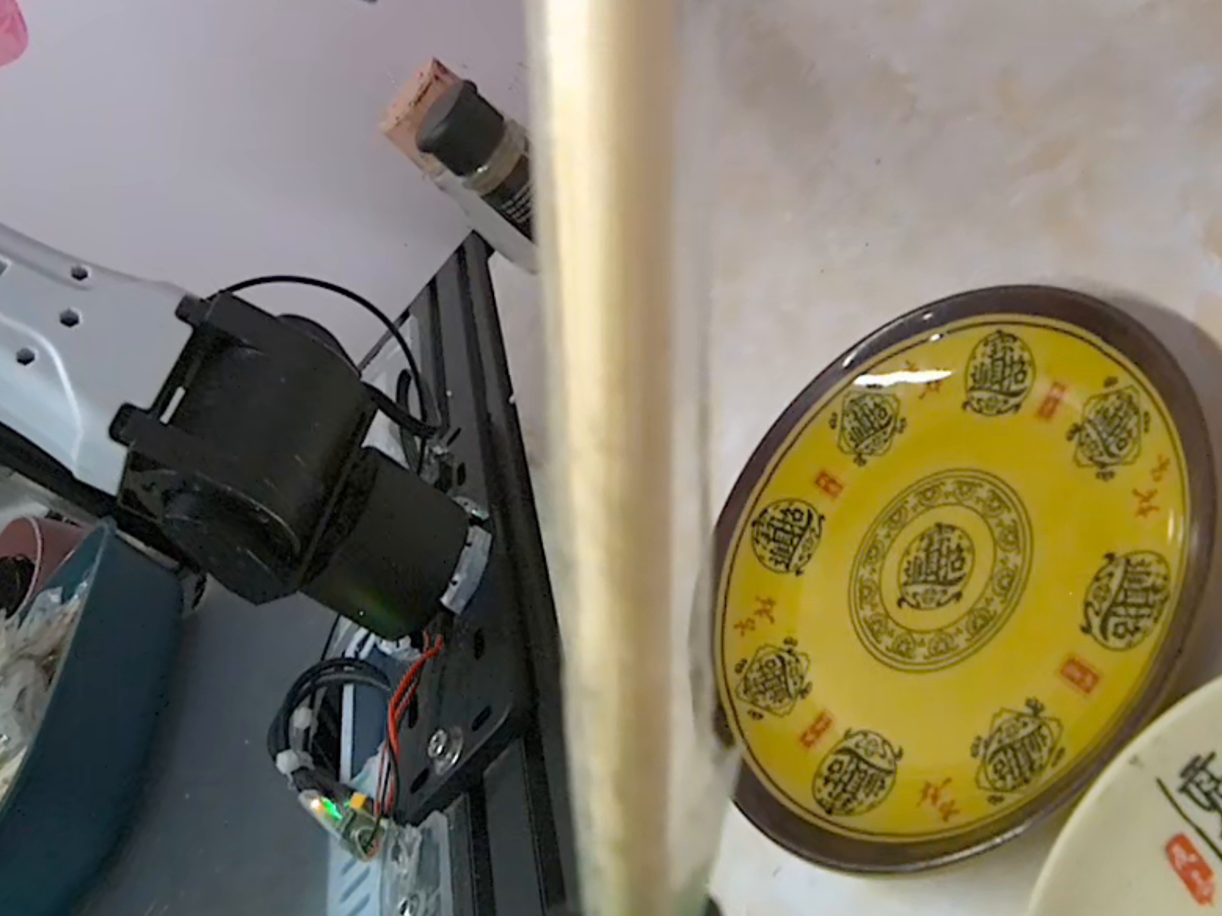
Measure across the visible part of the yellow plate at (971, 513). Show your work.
Physical size ≈ 14.6 cm
Edges: (945, 862), (980, 290)
Apparent size = √((980 - 945)² + (862 - 290)²) = 573 px
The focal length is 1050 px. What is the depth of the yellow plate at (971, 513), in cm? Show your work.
Depth = focal length × physical size / apparent size = 1050 × 14.6 / 573 = 26.8 cm
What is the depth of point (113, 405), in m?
0.36
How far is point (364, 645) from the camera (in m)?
0.50
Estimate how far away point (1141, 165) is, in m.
0.31
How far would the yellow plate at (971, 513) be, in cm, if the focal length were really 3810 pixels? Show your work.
Depth = focal length × physical size / apparent size = 3810 × 14.6 / 573 = 97.1 cm
